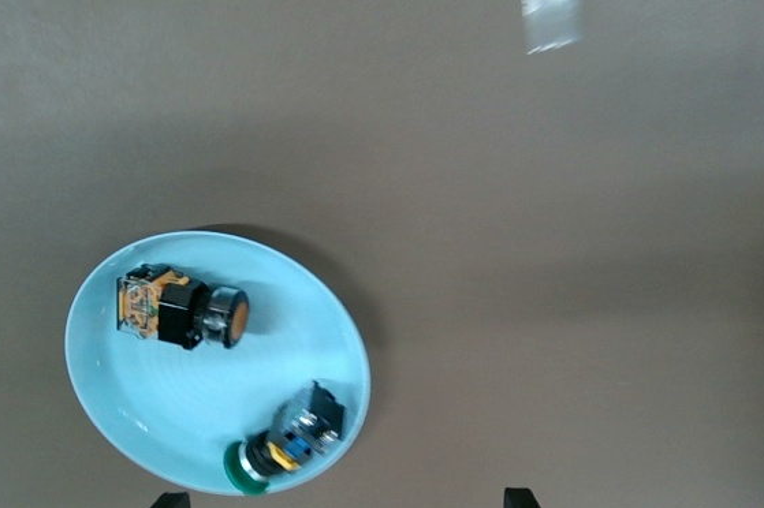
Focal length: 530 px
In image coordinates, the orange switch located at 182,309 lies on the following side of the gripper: left.
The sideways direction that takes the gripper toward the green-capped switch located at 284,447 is left.
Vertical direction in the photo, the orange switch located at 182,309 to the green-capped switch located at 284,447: down.
